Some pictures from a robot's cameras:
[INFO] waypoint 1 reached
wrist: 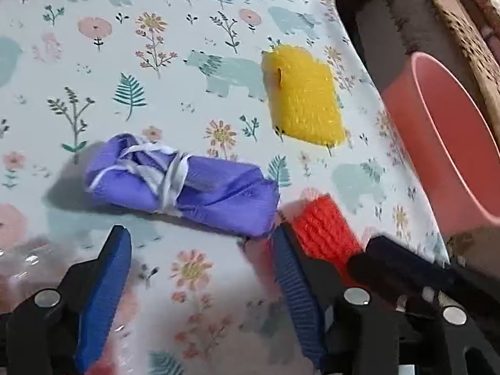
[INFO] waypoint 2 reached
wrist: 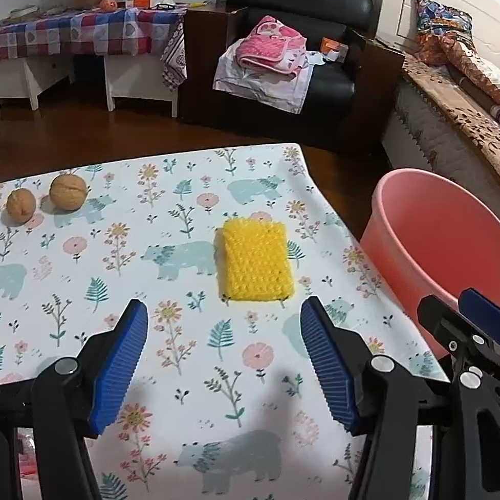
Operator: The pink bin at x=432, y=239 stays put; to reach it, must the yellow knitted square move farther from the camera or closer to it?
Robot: farther
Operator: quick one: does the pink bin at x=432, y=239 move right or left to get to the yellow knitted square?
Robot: left
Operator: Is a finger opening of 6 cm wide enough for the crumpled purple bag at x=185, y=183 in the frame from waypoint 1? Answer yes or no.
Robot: yes
